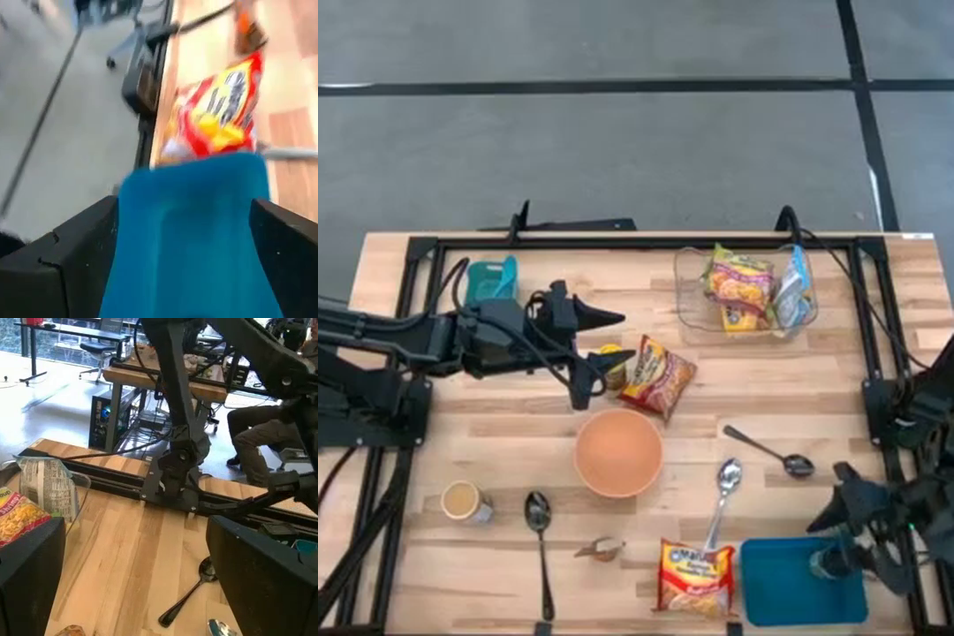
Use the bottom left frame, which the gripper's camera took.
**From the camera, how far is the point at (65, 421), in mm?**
3143mm

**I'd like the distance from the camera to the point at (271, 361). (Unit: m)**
0.456m

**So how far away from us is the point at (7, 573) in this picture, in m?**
0.058m

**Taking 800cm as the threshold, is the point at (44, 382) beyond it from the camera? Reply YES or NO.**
NO

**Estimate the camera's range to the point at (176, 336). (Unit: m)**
0.522m

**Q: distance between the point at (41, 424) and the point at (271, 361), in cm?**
291.6cm

